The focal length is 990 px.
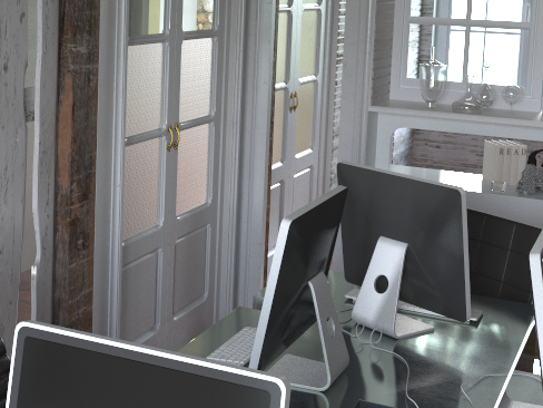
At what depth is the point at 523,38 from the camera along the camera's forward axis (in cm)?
476

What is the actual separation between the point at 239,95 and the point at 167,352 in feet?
11.0

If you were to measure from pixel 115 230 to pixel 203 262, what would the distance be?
41.6 inches

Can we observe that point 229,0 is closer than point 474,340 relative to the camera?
No

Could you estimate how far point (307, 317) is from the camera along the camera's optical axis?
2.78 m

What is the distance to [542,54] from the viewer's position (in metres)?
4.71

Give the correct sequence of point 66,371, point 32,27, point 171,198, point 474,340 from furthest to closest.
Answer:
point 32,27, point 171,198, point 474,340, point 66,371

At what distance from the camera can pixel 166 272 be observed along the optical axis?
4465 millimetres

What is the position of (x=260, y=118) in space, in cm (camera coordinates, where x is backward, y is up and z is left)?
(-494, 43, 5)

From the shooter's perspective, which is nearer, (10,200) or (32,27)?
(10,200)

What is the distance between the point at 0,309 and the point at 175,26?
1528mm

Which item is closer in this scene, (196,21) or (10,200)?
(10,200)

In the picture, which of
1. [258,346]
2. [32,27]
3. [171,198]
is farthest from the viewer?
[32,27]

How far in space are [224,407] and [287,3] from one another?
167 inches

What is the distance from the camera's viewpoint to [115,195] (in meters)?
3.82

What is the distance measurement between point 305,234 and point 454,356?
0.72 meters

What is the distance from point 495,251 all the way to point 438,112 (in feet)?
3.11

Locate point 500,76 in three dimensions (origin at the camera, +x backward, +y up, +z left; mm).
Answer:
(-4832, 621, -1106)

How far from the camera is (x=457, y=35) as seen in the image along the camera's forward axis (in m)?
4.86

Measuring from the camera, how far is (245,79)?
4.92 m

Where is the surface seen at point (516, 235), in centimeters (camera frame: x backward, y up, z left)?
(-382, -11, -92)

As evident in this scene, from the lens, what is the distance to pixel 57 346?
1631mm

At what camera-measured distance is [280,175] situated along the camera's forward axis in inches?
224
